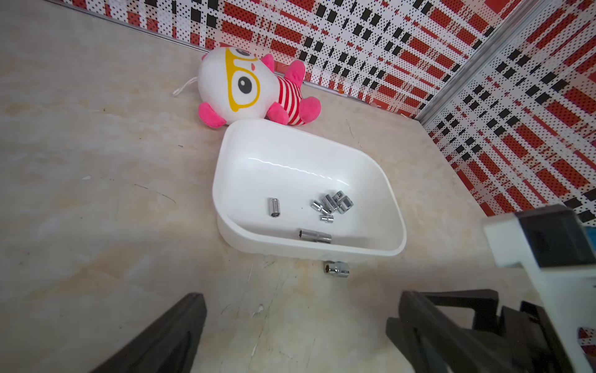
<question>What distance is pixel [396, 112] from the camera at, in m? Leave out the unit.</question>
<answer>0.761</answer>
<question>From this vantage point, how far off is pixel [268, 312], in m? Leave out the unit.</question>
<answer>0.219</answer>
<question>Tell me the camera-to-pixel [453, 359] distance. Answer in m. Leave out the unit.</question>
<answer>0.064</answer>
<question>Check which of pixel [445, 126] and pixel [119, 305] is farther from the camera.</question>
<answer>pixel [445, 126]</answer>
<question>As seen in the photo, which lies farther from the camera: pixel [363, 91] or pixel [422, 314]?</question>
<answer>pixel [363, 91]</answer>
